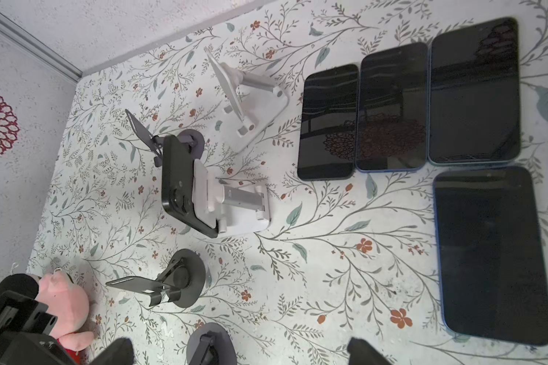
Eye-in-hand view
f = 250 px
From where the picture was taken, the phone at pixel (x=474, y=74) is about 25.7 centimeters away.
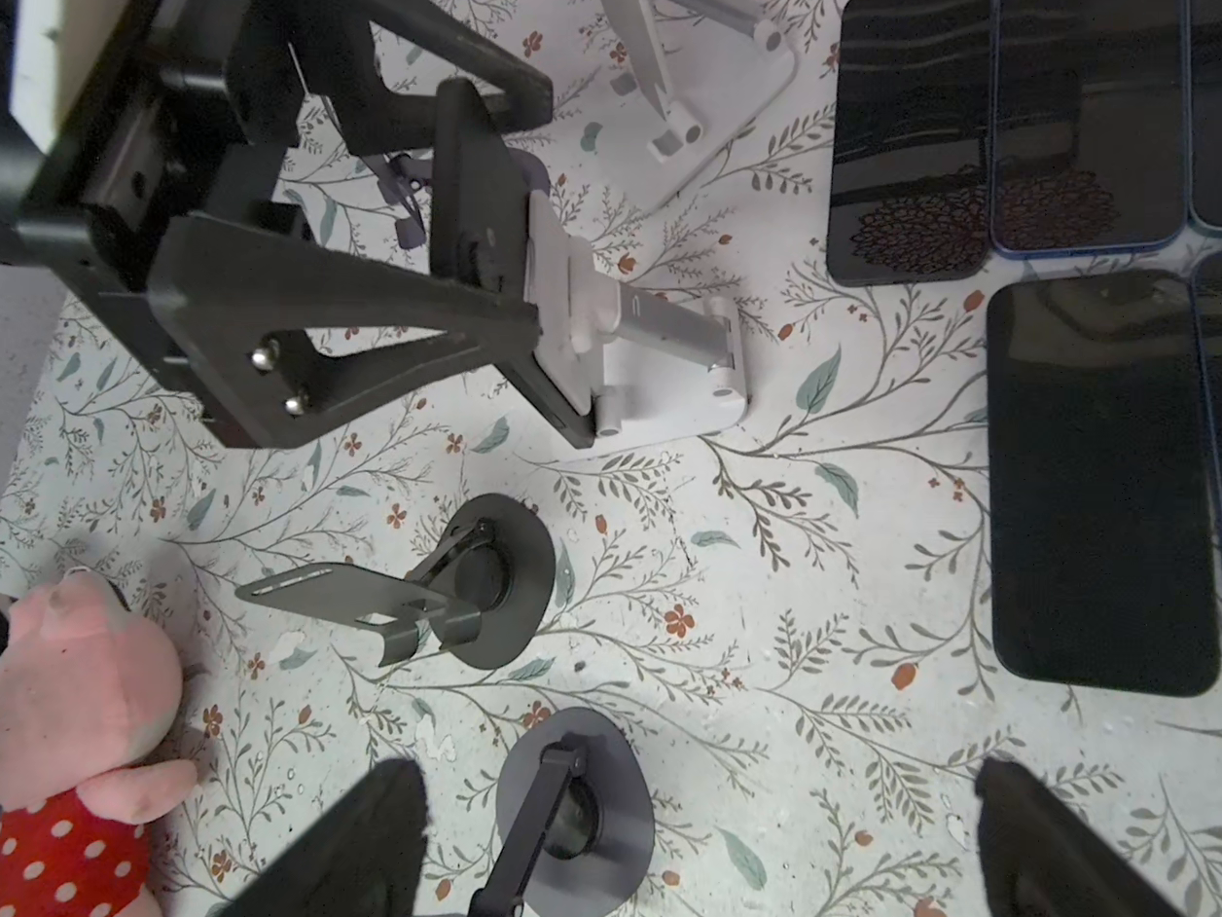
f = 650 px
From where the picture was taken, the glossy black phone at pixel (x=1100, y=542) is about 24.3 centimeters away.
